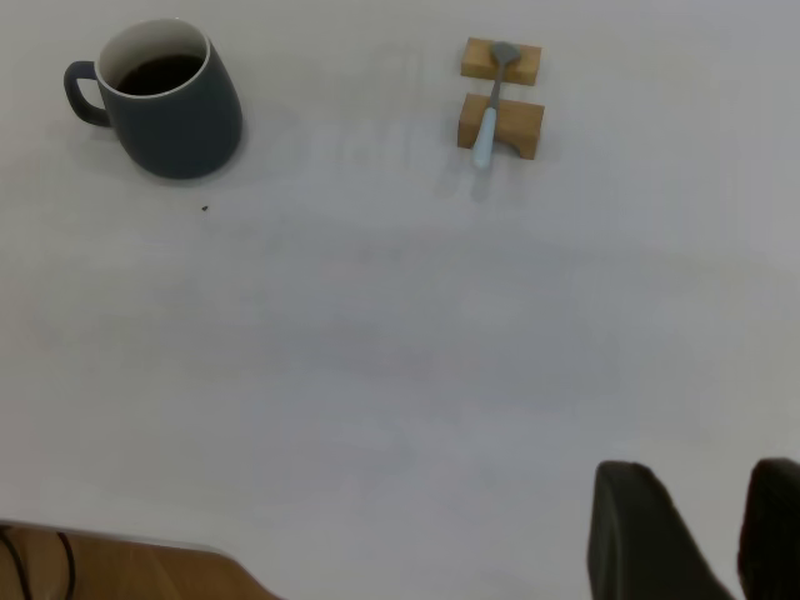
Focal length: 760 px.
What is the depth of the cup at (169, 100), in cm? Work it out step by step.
Real size ≈ 9.0 cm
Endpoints: (116, 134), (224, 66)
Apparent size = √((224 - 116)² + (134 - 66)²) = 128 px
Depth = focal length × real size / apparent size = 760 × 9.0 / 128 = 53.4 cm
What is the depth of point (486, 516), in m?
0.451
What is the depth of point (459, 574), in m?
0.436
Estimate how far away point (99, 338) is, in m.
0.514
